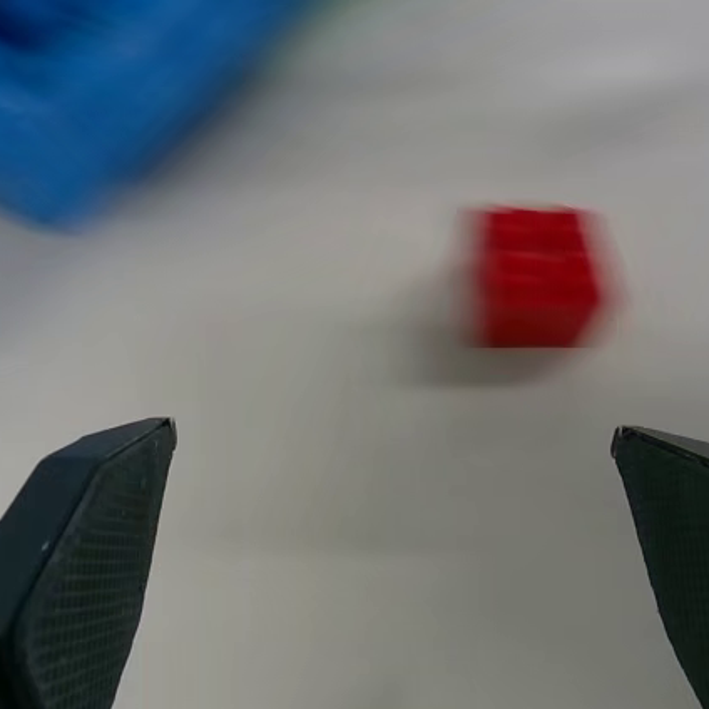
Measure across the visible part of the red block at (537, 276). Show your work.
True span ≈ 3.2 cm
Endpoints: (472, 276), (606, 276)
Apparent span = 606 - 472 = 134 px
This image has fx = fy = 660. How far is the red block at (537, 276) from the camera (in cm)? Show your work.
Depth = focal length * true span / apparent span = 660 * 3.2 / 134 = 15.8 cm
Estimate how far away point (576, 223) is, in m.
0.166
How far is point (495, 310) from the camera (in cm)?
16.2
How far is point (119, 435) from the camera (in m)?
0.086
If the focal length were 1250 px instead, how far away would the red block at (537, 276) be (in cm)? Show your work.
Depth = focal length * true span / apparent span = 1250 * 3.2 / 134 = 29.9 cm
